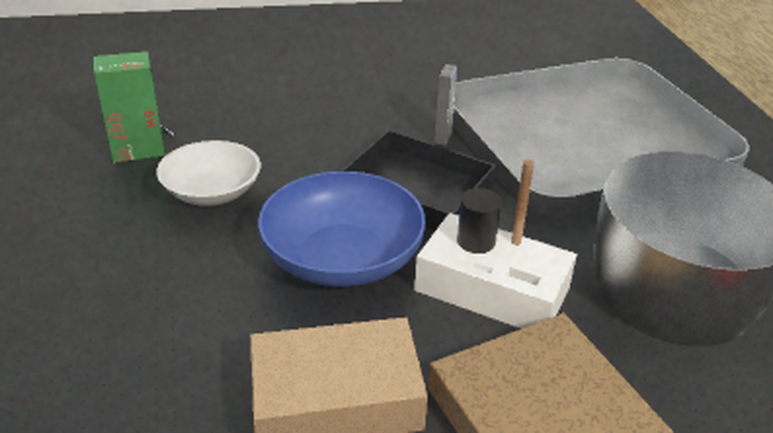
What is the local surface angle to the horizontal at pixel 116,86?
90°.

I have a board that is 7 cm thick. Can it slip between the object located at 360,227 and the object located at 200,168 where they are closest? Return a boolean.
False

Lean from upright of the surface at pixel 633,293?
7°.

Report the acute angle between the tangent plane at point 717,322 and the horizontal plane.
81°.

